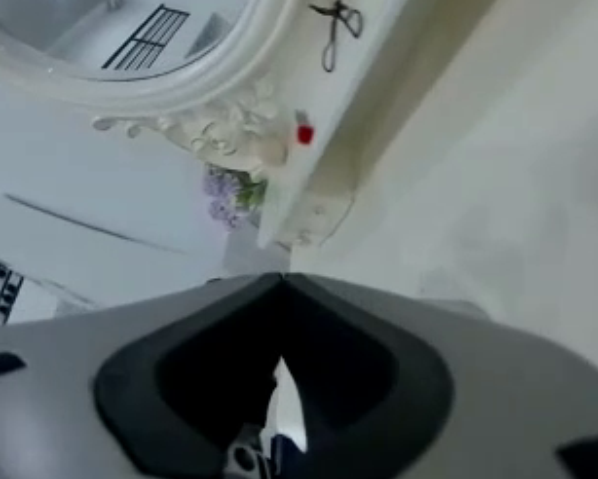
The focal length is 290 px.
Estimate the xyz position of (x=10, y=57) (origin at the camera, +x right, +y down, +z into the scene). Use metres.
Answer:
(-0.481, -0.253, 0.289)

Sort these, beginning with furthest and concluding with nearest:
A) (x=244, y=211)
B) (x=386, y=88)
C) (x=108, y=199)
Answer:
(x=108, y=199) > (x=244, y=211) > (x=386, y=88)

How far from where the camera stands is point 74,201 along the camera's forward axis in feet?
2.819

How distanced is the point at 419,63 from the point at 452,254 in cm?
18.6

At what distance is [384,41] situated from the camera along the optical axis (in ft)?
0.547

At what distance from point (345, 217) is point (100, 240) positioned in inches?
41.18

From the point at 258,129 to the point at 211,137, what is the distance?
0.076m

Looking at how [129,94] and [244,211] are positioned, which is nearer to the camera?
[129,94]

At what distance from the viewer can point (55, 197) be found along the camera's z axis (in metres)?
0.852

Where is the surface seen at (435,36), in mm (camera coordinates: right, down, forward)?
(136, -181, 218)

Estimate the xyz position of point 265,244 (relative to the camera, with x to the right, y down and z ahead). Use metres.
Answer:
(-0.052, 0.009, 0.474)

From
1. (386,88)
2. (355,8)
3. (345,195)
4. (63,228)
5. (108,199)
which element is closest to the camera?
(355,8)

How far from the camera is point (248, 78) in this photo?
0.312 metres

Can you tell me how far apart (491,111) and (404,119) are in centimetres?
11.6

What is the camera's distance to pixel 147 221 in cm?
91.0

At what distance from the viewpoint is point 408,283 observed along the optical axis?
25.9cm

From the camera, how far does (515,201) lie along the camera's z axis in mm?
158

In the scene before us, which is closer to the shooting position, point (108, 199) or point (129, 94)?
point (129, 94)

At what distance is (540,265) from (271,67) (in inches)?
12.44

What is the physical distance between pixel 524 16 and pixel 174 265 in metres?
1.188

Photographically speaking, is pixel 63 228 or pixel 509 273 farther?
pixel 63 228

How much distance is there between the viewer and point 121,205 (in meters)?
0.832

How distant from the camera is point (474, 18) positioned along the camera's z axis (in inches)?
6.70
